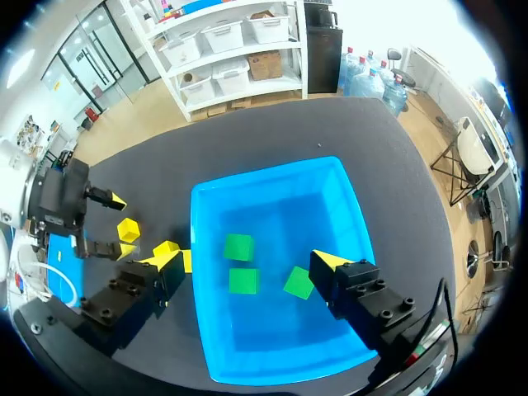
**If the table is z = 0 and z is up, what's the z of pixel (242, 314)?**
0.0 cm

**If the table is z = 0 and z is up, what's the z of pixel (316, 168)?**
6.4 cm

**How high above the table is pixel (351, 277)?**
14.6 cm

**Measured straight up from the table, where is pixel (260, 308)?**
0.0 cm

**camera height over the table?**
22.5 cm

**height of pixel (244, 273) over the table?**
3.7 cm

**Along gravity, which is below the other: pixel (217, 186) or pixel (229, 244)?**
pixel (229, 244)

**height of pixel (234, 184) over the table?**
6.8 cm

